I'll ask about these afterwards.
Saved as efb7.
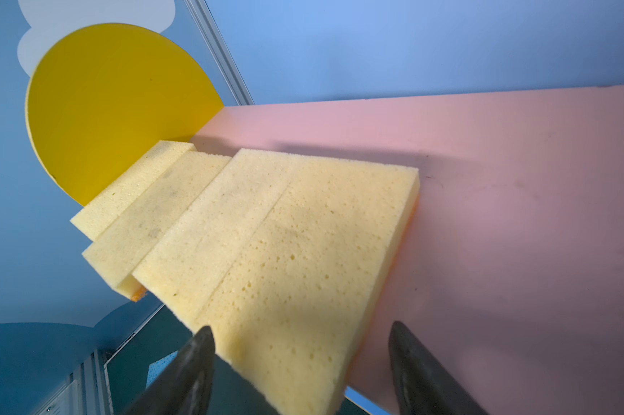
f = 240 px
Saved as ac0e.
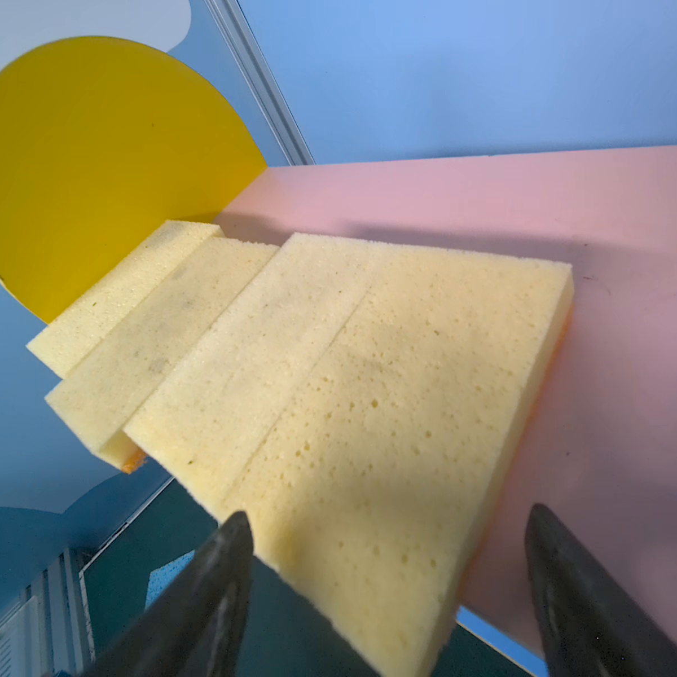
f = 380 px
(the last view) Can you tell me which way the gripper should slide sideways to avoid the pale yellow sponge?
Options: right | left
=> right
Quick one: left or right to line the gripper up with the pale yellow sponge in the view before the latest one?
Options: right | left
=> left
